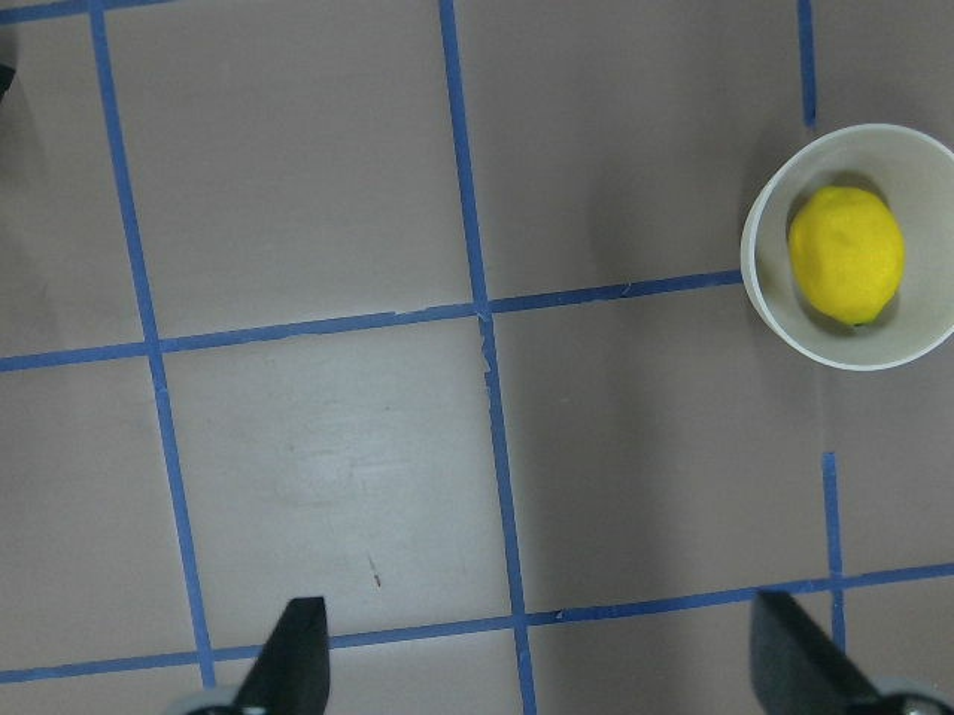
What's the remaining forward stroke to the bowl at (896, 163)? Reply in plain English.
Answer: The bowl: 0.308 metres.
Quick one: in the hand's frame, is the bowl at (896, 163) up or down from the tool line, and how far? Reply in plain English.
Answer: Shift 0.152 metres up.
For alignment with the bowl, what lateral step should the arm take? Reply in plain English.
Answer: 0.255 metres right, roughly.
